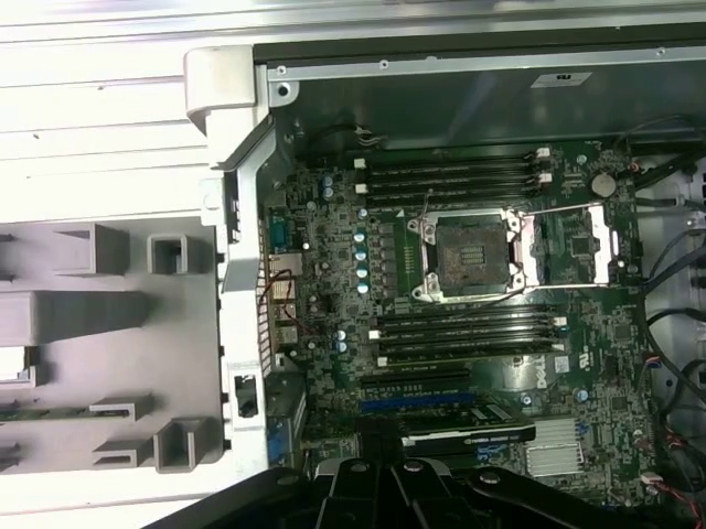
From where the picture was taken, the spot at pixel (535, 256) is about 359 mm away.
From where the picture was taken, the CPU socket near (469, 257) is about 357 mm away.
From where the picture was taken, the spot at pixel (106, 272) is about 342 mm away.
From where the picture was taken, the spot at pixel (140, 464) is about 342 mm away.
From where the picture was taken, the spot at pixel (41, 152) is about 376 mm away.
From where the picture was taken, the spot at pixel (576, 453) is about 350 mm away.
